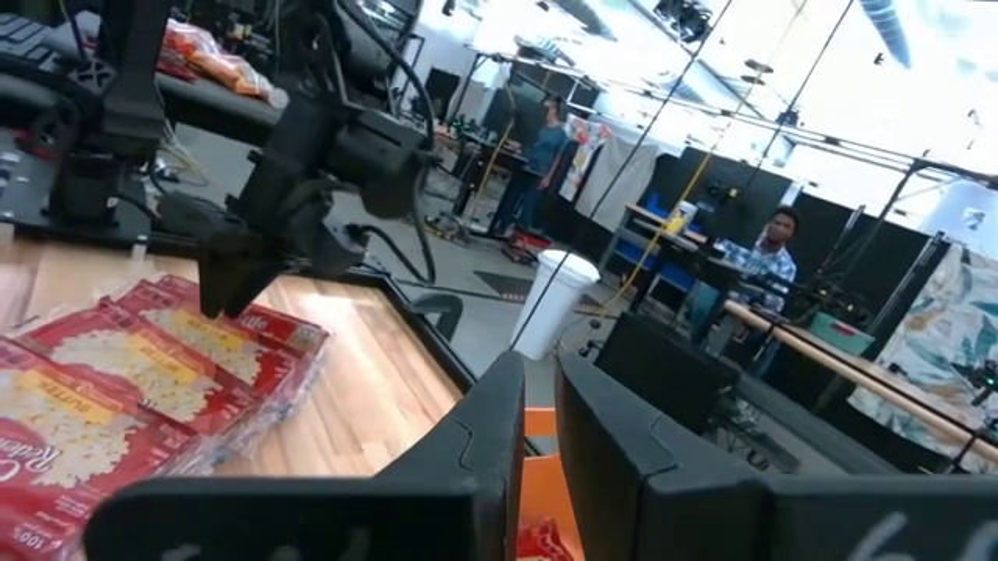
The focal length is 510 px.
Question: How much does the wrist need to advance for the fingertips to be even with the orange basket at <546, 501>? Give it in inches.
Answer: About 6.5 inches along the axis.

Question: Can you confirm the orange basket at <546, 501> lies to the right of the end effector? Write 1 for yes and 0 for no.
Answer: 1

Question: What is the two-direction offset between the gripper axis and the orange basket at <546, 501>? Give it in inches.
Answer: Shift 0.9 inches right and 7.7 inches down.

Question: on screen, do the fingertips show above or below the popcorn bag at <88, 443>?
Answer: In the photo, the fingertips are above the popcorn bag at <88, 443>.

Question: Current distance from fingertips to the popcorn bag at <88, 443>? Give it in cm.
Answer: Looks like 31.4 centimetres.

